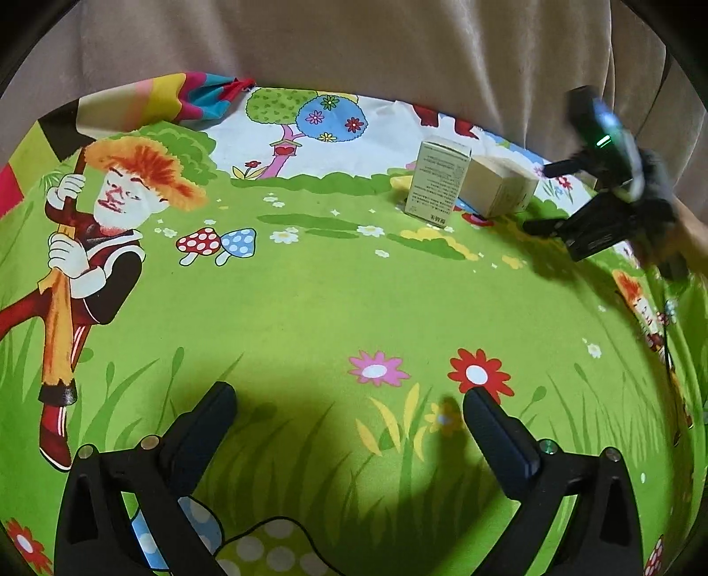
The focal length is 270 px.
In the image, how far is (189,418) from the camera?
0.249 ft

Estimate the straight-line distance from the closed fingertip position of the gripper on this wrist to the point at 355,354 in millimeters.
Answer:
12

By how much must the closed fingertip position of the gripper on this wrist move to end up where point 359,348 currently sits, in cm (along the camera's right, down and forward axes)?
(0.6, -1.3, 0.5)

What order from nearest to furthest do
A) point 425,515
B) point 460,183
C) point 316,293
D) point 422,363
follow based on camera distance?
point 425,515, point 422,363, point 316,293, point 460,183

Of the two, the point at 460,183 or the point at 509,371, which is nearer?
the point at 509,371

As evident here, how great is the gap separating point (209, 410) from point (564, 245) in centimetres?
36.2

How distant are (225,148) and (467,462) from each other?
1.200 ft

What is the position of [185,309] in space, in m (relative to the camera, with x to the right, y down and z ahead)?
(-0.094, 0.002, 0.137)

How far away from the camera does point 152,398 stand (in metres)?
0.102

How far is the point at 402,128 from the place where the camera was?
0.315m

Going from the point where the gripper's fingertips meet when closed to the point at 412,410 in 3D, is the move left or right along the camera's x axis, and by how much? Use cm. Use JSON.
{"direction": "right", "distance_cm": 3.0}

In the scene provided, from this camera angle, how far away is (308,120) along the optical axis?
31.5 cm

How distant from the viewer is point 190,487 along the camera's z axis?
62mm

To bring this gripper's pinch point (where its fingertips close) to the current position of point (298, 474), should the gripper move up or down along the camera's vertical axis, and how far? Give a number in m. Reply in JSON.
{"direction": "down", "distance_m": 0.033}

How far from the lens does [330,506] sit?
3.41 inches

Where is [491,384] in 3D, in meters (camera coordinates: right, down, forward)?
(0.077, 0.042, 0.128)

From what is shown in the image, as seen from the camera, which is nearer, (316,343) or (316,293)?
(316,343)

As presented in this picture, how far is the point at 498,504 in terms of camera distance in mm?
87

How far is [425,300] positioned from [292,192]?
154 millimetres

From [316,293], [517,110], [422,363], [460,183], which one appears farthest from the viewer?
[517,110]

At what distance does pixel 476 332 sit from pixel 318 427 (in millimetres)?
104

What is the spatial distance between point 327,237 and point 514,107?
0.370 metres

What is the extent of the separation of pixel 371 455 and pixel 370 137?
0.366 metres

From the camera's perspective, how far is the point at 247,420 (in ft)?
0.346

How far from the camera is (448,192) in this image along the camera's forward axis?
19.0cm

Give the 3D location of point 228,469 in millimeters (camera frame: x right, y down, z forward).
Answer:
(-50, 67, 90)
